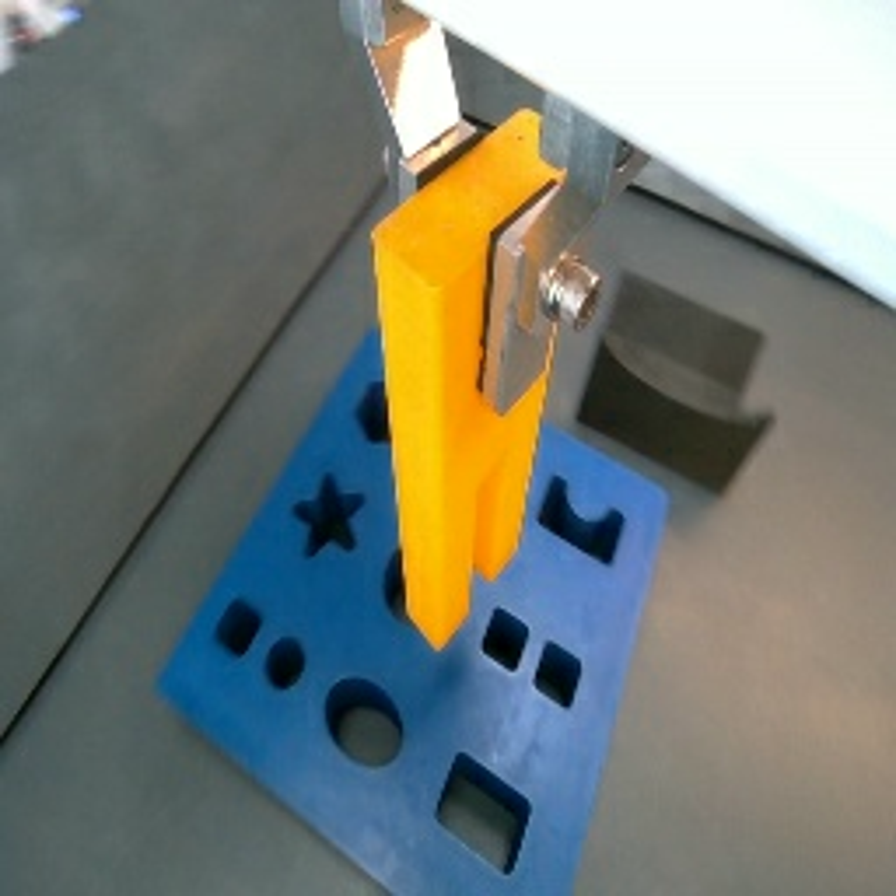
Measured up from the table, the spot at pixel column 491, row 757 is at 5.0 cm.
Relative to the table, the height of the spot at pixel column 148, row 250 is 9.4 cm.
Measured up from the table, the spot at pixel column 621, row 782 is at 0.0 cm.
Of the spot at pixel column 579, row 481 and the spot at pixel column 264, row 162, the spot at pixel column 264, row 162 is higher.
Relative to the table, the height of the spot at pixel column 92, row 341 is 8.6 cm.
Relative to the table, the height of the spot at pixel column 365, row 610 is 5.0 cm.
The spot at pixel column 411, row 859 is 5.0 cm above the table.
